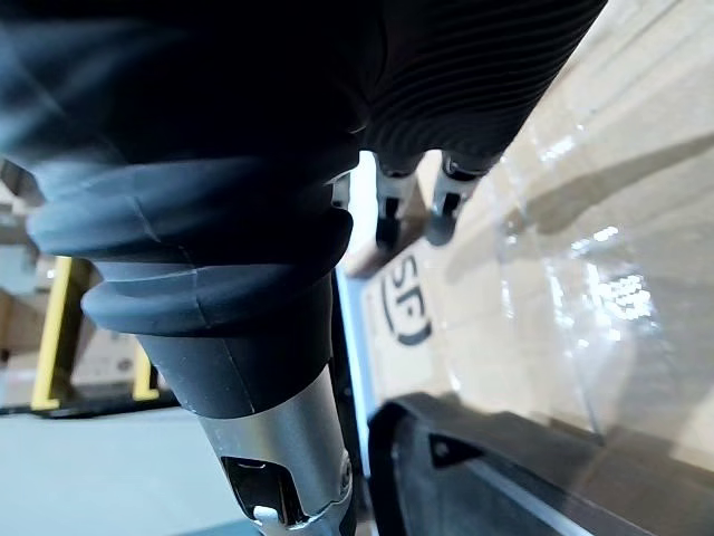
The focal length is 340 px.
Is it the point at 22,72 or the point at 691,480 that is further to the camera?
the point at 691,480

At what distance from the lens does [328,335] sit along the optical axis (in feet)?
0.24

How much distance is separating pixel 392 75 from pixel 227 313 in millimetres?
54

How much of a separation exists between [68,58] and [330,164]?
3.4cm

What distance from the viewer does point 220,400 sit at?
65 mm

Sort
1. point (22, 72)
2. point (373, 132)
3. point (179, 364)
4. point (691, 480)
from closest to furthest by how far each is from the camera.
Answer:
point (22, 72) → point (179, 364) → point (373, 132) → point (691, 480)

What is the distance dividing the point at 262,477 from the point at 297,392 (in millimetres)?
24

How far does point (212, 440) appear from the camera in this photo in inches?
2.84

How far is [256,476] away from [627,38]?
22.0 centimetres

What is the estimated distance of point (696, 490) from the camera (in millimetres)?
123

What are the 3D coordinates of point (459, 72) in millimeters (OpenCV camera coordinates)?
(21, -41, 66)

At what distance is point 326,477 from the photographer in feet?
0.27

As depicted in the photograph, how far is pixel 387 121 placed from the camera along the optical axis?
8.1 cm

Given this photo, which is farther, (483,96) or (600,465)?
(600,465)

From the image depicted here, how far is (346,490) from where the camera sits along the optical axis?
0.312ft

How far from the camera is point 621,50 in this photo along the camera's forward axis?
149 mm

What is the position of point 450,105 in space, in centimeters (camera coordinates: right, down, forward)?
(2.2, -4.0, 7.5)
